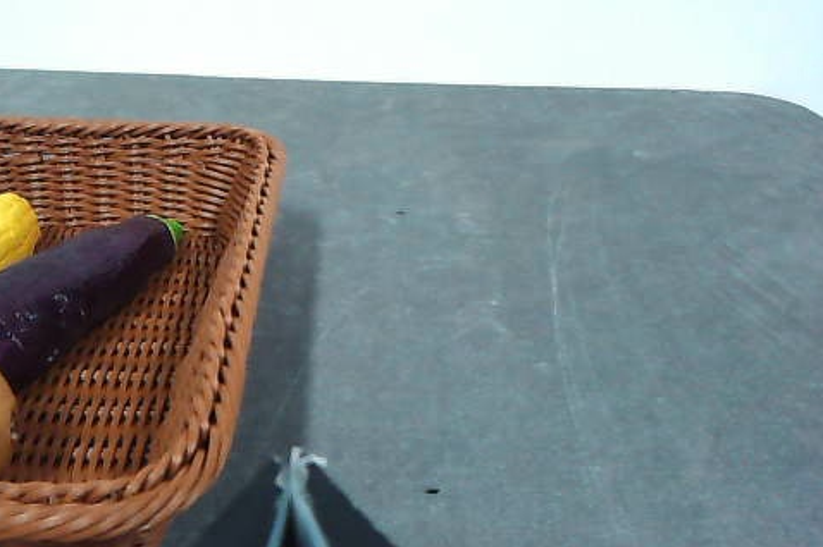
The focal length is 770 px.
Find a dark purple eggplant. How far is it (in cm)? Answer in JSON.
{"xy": [28, 312], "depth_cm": 29.8}
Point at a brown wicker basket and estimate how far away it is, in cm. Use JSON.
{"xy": [126, 427], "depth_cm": 30.1}
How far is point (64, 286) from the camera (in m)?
0.316
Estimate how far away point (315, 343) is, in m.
0.369
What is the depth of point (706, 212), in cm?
49.9
